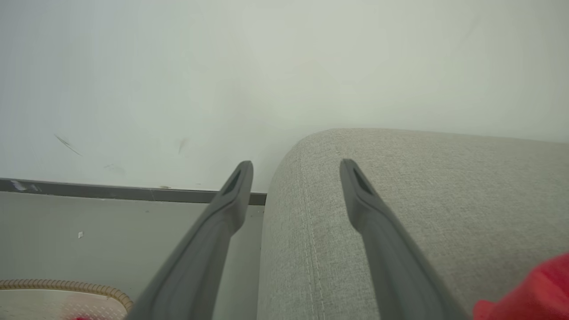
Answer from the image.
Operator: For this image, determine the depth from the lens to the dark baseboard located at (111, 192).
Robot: Roughly 21.2 inches.
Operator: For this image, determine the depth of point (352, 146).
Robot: Roughly 9.8 inches.
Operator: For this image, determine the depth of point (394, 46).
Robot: Roughly 13.2 inches.
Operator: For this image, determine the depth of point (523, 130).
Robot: Roughly 16.8 inches.
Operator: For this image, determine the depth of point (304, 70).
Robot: Roughly 14.2 inches.
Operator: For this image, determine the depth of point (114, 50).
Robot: Roughly 13.2 inches.
